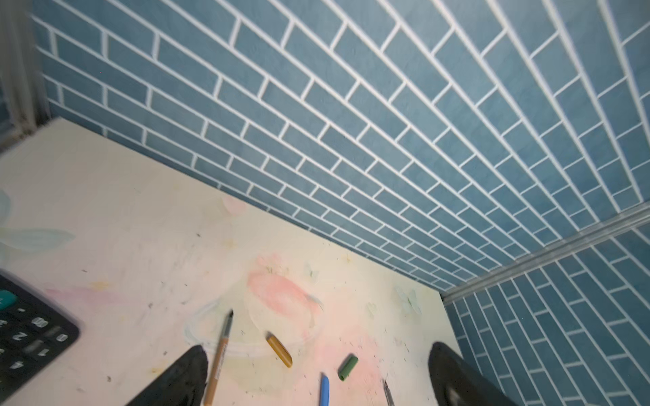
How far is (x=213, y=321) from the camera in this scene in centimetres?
36.5

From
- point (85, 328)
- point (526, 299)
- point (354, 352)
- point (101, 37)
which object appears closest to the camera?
point (85, 328)

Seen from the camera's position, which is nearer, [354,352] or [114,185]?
[114,185]

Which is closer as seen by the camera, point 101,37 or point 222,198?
point 101,37

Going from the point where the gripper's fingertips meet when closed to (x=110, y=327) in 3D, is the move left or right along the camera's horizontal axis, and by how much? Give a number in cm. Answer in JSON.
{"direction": "left", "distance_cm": 26.5}

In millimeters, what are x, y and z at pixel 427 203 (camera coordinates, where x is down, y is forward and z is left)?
(-42, 559, -273)

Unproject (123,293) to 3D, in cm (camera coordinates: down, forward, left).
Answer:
(9.2, 31.9, 27.0)

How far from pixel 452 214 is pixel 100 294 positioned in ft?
2.319

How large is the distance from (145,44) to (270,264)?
0.393 metres

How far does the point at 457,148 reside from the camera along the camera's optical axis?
0.453 m

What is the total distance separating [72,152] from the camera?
1.241ft

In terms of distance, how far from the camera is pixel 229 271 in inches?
16.74

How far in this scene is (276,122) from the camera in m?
0.417

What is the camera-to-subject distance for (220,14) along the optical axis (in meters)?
0.311

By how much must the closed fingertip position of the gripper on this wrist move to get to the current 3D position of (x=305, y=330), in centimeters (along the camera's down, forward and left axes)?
(15.0, 35.9, 2.0)

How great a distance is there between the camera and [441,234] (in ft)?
2.114

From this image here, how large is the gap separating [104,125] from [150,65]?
160 millimetres

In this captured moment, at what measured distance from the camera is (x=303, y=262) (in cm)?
54.3

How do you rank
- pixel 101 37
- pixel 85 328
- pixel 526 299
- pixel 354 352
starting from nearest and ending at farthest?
pixel 85 328 → pixel 101 37 → pixel 354 352 → pixel 526 299

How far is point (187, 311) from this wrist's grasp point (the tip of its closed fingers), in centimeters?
33.4

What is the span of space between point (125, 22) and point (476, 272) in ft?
3.405

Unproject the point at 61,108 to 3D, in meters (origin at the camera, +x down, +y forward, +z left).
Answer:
(-0.187, 0.397, 0.443)

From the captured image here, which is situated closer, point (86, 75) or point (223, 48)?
point (223, 48)

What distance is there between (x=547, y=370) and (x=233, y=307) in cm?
83.6

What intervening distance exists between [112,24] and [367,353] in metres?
0.695

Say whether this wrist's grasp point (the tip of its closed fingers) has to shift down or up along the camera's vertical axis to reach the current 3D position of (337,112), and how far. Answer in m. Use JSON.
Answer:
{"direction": "up", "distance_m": 0.233}

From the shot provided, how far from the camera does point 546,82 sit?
1.202ft
